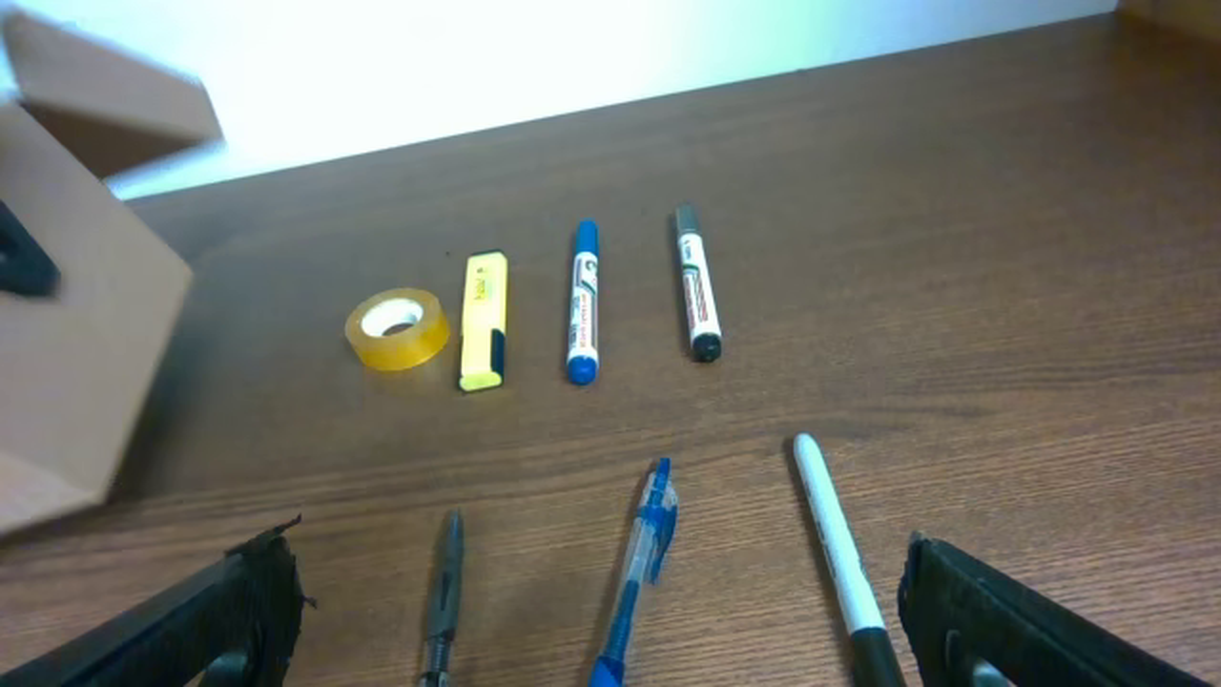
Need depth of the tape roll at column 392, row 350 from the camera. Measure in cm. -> 34.7 cm
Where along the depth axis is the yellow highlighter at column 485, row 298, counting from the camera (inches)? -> 14.5 in
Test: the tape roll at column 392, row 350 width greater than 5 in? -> nope
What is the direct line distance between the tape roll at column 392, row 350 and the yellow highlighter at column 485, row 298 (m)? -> 0.061 m
